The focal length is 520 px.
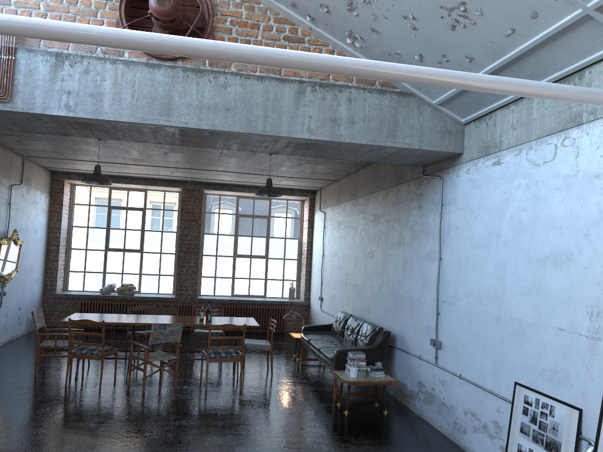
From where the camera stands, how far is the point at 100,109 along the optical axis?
5526 mm

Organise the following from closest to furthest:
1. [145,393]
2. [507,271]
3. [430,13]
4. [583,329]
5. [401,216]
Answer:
[583,329], [430,13], [507,271], [145,393], [401,216]

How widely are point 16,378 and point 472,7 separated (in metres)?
7.97

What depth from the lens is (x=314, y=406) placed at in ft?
23.9

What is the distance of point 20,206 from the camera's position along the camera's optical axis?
11.0m

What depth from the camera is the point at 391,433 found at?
20.7 ft

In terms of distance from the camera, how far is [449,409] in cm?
628

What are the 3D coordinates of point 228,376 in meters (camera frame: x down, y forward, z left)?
(2.53, 8.78, 1.23)

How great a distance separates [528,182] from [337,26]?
2.61m

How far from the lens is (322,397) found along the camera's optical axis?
7.76m

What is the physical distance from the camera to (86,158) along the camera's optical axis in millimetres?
10964

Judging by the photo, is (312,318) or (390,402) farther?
(312,318)

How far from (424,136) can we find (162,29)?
10.6 feet

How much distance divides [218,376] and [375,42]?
5.89m

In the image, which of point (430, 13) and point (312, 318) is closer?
point (430, 13)

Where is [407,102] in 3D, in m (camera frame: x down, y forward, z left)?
(-1.46, 6.20, -1.25)

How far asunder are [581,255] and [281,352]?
783cm

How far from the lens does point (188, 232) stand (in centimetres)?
1381

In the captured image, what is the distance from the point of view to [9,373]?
8253 millimetres

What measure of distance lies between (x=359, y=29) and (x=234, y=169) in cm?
624

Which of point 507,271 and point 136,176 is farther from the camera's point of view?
point 136,176

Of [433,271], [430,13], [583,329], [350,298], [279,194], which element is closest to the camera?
[583,329]

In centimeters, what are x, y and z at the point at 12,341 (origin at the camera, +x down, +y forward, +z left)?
(241, 1087, 602)
